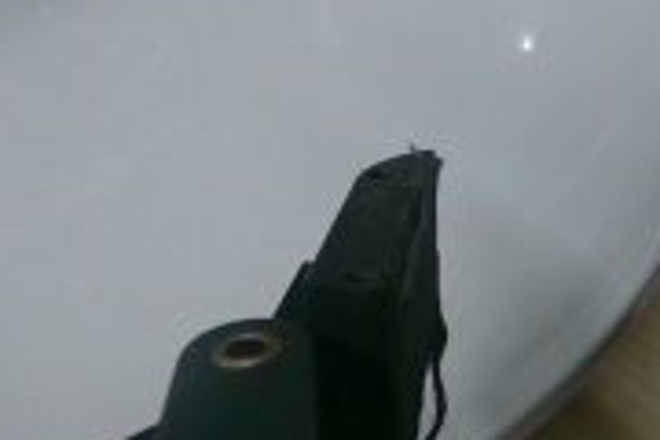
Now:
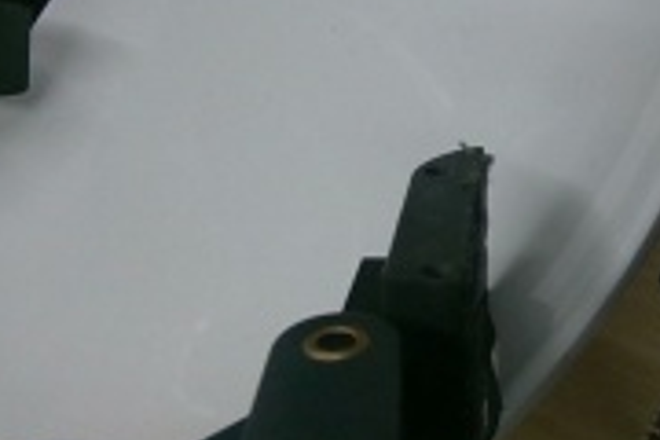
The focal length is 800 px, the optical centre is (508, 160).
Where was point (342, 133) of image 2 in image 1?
hidden
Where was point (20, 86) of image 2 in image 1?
moved
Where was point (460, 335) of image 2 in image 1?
on the gripper
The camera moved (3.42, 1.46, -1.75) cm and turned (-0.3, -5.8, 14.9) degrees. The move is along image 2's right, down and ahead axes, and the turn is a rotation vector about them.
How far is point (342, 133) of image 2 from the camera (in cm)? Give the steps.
Same point in image 1: hidden, so can't triangulate
Depth ≈ 16.8 cm
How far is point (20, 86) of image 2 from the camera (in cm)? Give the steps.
Same point in image 1: it moved, so can't triangulate
Depth ≈ 19.9 cm
